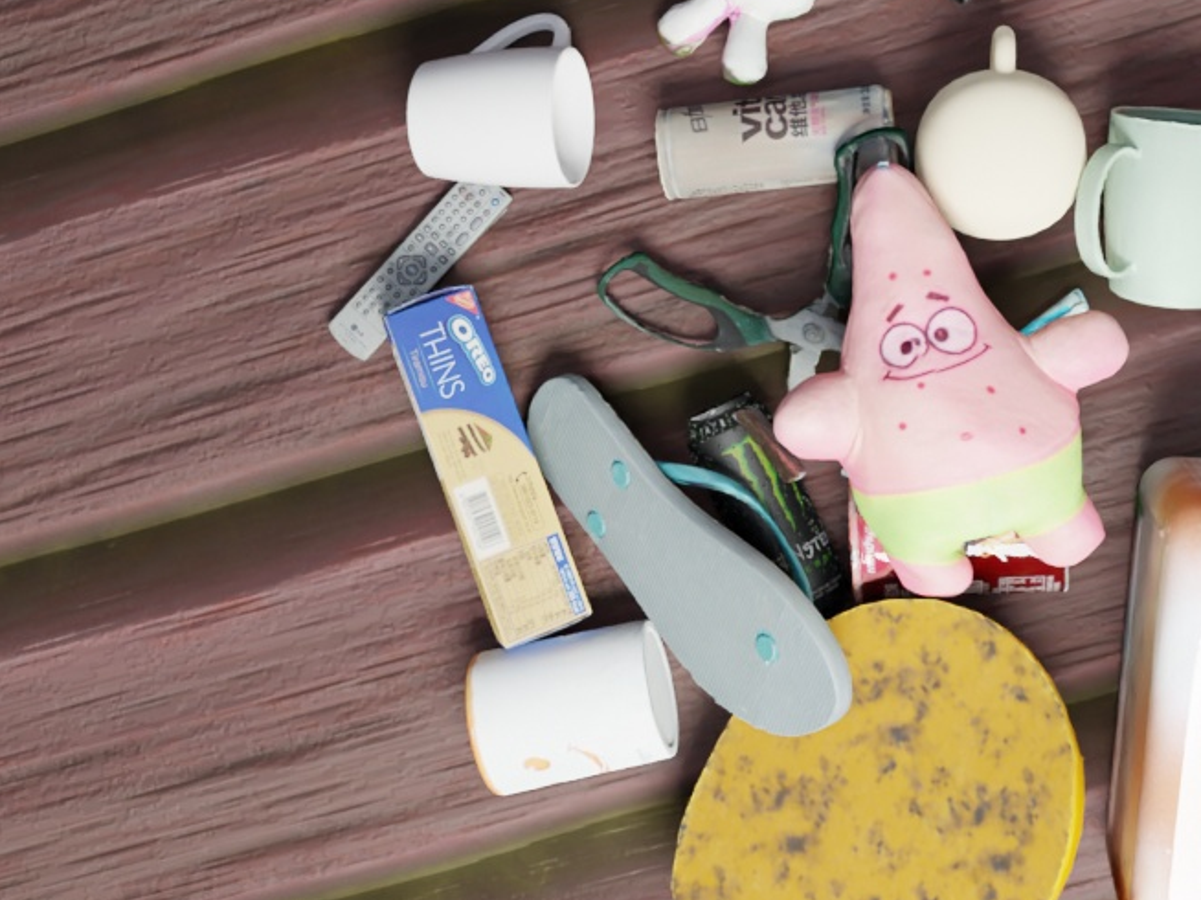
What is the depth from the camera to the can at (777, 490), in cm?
98.1
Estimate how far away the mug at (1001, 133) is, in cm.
94.1
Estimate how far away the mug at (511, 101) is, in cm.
98.4
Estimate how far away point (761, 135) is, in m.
0.948
